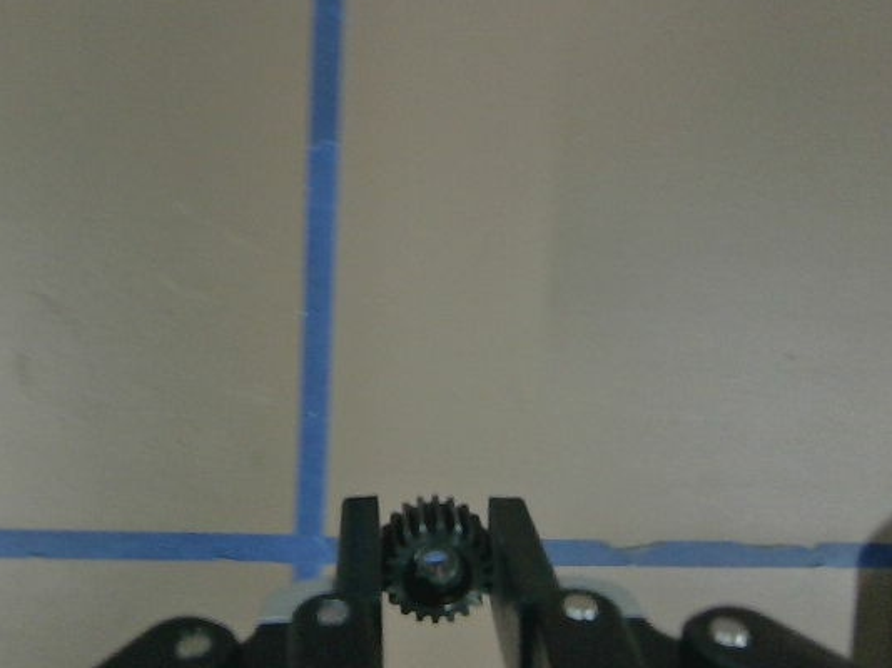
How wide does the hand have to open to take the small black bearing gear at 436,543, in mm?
18 mm.

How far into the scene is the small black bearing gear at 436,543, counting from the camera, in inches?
6 in.

